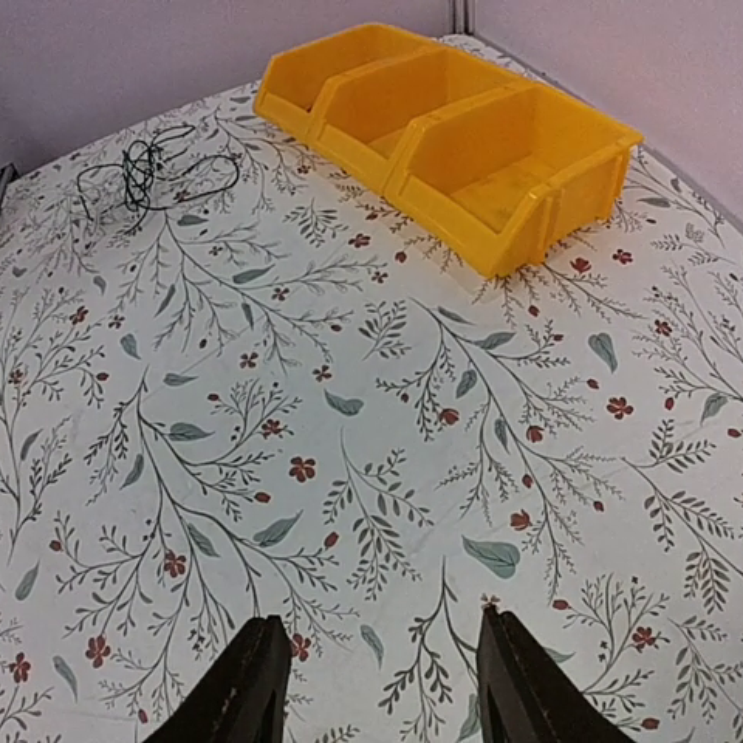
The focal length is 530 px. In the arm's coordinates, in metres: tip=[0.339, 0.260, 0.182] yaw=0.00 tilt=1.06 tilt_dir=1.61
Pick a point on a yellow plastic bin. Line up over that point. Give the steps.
Yellow plastic bin: pixel (510, 169)
Going straight down, the gripper lands at: (406, 674)
Gap right in the image ≈ 0.118 m
Gap up in the image ≈ 0.399 m
Image right, in the arm's axes = (cos(yaw), sin(yaw)) = (cos(0.00), sin(0.00)) = (1.000, 0.000)
Image up, in the arm's axes = (-sin(yaw), cos(yaw)) = (0.000, 1.000)
Move = gap right · image right + gap up · image up = 0.118 · (1.000, 0.000) + 0.399 · (0.000, 1.000) = (0.118, 0.399) m
Goal = tip + move = (0.339, 0.260) + (0.118, 0.399) = (0.457, 0.659) m
Distance to move = √(0.118² + 0.399²) = 0.416 m
Lined up to begin with (within 0.02 m)? 0.416 ≥ 0.02, so no
